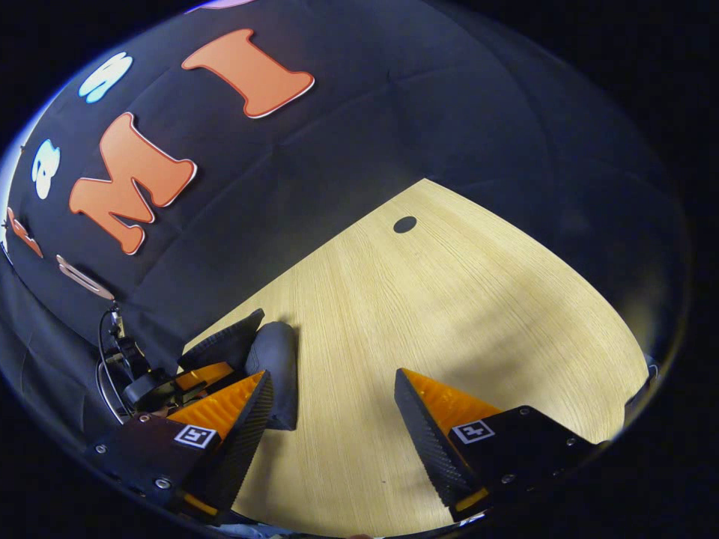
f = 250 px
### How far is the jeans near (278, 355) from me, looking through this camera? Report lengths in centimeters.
37.0

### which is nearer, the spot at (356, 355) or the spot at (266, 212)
spot at (356, 355)

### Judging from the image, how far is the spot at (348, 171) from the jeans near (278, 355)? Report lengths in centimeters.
46.1

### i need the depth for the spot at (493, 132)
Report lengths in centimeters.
40.8

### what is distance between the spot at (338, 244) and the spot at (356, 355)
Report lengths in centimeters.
33.3

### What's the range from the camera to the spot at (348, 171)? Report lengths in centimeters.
50.8

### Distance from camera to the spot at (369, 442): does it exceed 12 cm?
yes

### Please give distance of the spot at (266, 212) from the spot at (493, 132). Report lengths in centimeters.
59.1

